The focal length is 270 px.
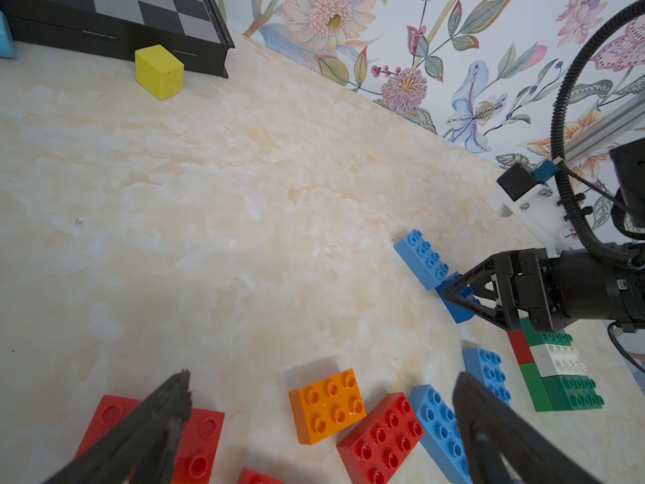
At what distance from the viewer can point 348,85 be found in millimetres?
492

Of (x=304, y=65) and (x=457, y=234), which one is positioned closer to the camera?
(x=457, y=234)

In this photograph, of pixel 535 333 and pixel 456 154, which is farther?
pixel 456 154

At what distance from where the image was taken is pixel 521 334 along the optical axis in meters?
0.335

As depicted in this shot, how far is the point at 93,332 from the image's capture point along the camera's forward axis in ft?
0.532

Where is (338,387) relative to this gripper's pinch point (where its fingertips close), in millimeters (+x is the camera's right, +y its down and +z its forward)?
(11, 49, 100)

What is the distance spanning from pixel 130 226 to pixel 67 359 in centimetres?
8.5

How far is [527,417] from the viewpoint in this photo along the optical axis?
0.300m

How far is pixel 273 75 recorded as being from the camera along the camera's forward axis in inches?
14.86

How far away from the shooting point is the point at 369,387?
0.751ft

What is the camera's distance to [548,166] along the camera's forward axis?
227 mm

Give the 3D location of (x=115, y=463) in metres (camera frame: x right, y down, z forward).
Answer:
(-0.048, 0.048, 0.063)

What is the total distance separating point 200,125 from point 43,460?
0.252m

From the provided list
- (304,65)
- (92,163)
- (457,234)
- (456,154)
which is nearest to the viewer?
(92,163)

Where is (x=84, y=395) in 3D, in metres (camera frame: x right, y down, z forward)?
(-0.129, 0.078, 0.149)

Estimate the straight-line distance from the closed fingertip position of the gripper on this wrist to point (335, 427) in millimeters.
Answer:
111

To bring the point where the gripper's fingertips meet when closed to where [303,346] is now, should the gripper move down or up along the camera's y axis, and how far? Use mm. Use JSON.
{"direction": "down", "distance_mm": 29}

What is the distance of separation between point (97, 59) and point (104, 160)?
0.378ft

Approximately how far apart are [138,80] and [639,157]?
15.89 inches

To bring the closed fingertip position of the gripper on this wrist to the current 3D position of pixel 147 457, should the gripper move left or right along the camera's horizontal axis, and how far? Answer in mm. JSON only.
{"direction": "left", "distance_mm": 51}

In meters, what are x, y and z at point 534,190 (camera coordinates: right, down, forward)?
(0.185, -0.042, 0.236)

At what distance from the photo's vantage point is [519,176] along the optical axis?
24.3cm

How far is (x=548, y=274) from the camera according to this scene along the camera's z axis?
0.226 metres

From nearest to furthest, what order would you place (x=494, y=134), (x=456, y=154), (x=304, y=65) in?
(x=304, y=65), (x=456, y=154), (x=494, y=134)

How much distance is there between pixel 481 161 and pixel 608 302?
48.2 centimetres

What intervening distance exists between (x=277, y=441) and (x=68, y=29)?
0.351 m

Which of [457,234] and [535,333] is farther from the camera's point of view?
[457,234]
